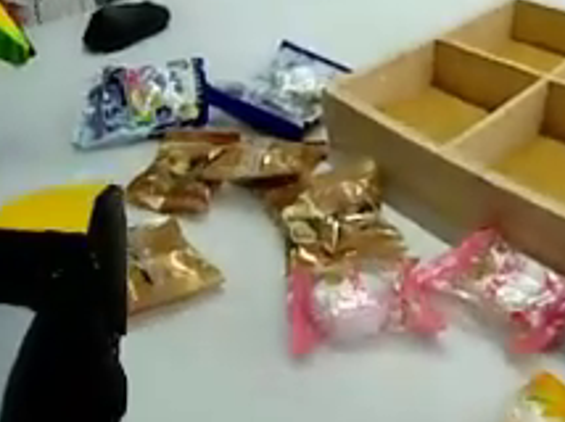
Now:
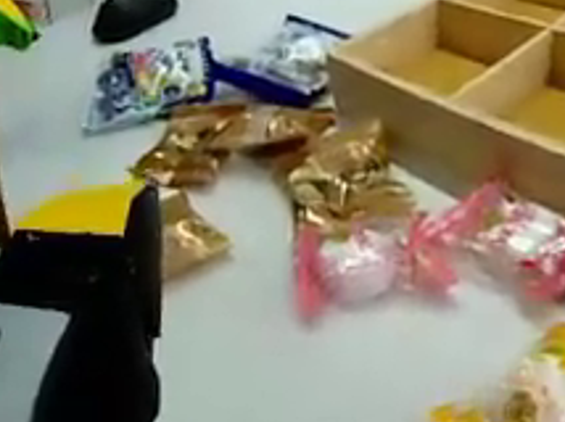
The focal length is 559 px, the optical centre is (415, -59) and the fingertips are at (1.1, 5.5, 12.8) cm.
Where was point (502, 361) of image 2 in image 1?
[488, 407]
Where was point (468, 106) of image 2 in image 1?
[462, 155]
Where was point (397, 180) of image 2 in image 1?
[389, 223]
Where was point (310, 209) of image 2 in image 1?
[303, 247]
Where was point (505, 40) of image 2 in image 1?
[501, 86]
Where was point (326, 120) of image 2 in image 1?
[318, 153]
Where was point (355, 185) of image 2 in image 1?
[347, 226]
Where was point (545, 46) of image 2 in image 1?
[540, 96]
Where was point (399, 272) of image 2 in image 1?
[390, 316]
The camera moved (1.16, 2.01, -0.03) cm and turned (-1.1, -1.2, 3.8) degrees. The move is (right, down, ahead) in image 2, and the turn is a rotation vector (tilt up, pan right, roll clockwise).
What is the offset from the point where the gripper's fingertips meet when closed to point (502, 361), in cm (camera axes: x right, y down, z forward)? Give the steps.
Match in image 1: (488, 407)
Lens distortion: too large to triangulate
Depth: about 16.9 cm
Right of the camera: about 3.3 cm
Down from the camera: about 16.2 cm
Offset = (right, down, depth) - fingertips = (3.3, 16.2, 16.9) - (1.1, 5.5, 12.8) = (2.2, 10.7, 4.1) cm
If I closed now, would that point be between the fingertips? no
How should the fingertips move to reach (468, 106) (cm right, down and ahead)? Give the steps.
Match in image 1: (462, 155)
Lens distortion: too large to triangulate
Depth: about 29.1 cm
Right of the camera: about 2.9 cm
Down from the camera: about 8.9 cm
Offset = (right, down, depth) - fingertips = (2.9, 8.9, 29.1) - (1.1, 5.5, 12.8) = (1.8, 3.4, 16.3) cm
If I closed now, would that point be between the fingertips? no
